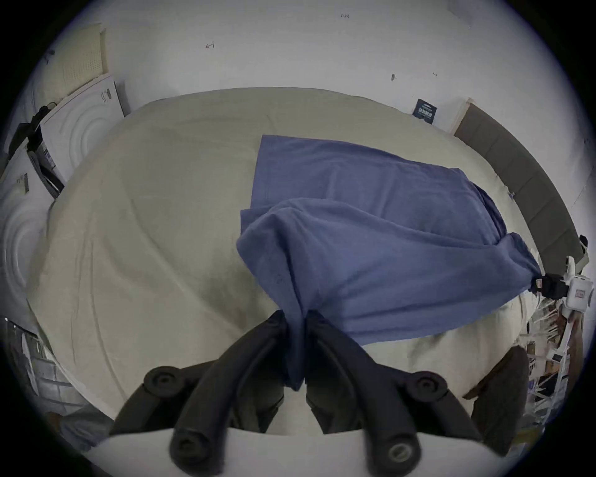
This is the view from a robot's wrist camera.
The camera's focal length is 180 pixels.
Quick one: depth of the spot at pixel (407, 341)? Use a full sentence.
As far as I can tell, the spot at pixel (407, 341) is 146 mm from the camera.
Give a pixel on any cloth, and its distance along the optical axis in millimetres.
(370, 257), 174 mm
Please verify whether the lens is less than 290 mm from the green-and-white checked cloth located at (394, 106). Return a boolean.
I don't see any green-and-white checked cloth in this image.
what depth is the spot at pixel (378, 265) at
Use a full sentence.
The spot at pixel (378, 265) sits 173 mm from the camera.
